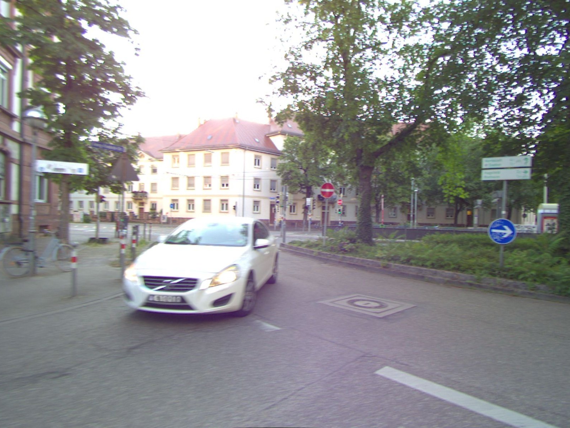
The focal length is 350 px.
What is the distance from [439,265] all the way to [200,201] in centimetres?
4145

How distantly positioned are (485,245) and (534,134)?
418 centimetres

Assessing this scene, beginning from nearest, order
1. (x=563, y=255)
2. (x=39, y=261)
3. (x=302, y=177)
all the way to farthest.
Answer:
(x=39, y=261) < (x=563, y=255) < (x=302, y=177)

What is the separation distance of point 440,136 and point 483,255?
5216 millimetres

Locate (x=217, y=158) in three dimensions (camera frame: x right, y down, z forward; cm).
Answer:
(-902, -707, 4674)

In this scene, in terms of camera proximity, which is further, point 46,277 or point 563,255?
point 563,255

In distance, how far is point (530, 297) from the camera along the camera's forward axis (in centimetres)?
725

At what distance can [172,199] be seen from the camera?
49.6m

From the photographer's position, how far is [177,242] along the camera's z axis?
18.6 ft

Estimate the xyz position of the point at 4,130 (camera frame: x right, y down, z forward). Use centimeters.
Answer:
(-1208, -346, 1487)

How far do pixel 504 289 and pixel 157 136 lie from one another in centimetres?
6366

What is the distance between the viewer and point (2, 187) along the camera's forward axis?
1551cm

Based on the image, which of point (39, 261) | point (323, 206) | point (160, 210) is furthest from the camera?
point (323, 206)

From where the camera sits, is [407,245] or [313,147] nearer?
[407,245]

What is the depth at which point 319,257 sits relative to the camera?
1309 cm

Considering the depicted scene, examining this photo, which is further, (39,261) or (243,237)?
(39,261)

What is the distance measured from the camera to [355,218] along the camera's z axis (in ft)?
48.2

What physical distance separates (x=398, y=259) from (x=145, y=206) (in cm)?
5530

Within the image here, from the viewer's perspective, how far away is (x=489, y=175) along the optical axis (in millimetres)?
8787

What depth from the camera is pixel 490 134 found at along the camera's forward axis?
13167 millimetres

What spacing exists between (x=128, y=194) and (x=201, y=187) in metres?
19.9

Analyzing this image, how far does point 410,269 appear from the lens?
972 cm

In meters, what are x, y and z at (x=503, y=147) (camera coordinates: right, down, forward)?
(6.35, -1.87, 10.36)
